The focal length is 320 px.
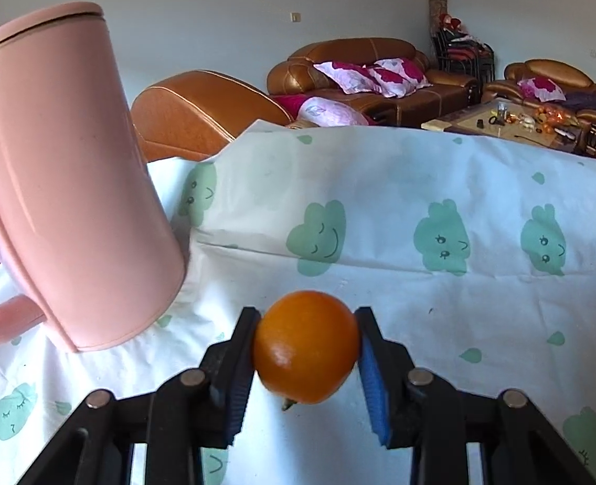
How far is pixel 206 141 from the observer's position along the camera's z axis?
3.364ft

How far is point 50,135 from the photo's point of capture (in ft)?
0.409

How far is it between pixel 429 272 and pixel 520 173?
124 mm

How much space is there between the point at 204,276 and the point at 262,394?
0.334 ft

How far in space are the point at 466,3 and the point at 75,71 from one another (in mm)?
4745

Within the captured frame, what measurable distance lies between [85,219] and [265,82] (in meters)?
2.541

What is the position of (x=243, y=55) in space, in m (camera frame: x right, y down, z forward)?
(-0.426, -1.419, 2.127)

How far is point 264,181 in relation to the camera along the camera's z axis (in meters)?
0.261

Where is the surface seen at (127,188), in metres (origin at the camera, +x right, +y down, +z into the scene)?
(-0.108, -0.033, 0.181)

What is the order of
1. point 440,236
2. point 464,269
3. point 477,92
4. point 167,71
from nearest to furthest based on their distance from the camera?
point 464,269 → point 440,236 → point 167,71 → point 477,92

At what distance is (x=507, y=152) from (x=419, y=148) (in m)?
0.083

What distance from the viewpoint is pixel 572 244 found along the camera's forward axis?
0.195 meters

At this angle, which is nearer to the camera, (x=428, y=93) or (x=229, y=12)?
(x=229, y=12)

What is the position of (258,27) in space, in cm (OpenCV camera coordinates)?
(-31.6, -167.4, 209.3)

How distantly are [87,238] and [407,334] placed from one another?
0.651 ft

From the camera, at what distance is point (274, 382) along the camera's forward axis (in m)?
0.095

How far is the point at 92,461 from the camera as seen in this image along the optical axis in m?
0.045

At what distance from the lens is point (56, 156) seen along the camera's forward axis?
13.1 centimetres

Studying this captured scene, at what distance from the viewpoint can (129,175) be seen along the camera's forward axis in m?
0.182

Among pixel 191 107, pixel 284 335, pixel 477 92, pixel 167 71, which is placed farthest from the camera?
pixel 477 92

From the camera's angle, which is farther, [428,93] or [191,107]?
[428,93]

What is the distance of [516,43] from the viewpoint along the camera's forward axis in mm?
2730

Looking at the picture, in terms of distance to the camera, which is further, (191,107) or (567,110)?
(567,110)
